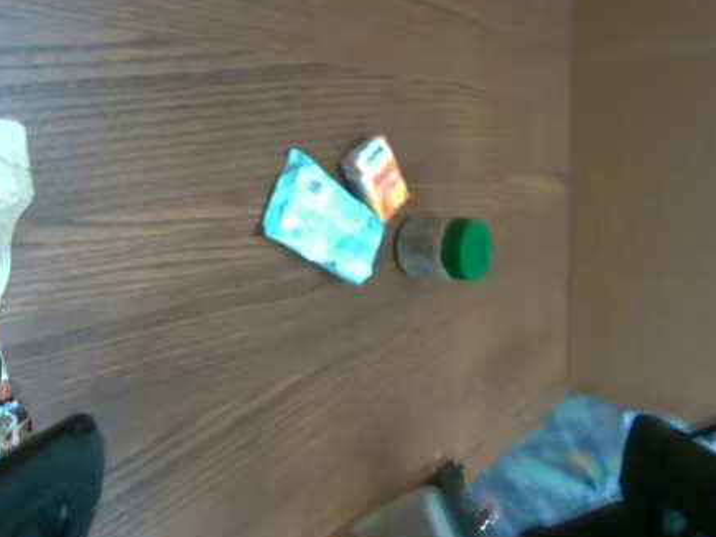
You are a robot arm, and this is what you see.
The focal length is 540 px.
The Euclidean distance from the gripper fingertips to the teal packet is 38 cm.
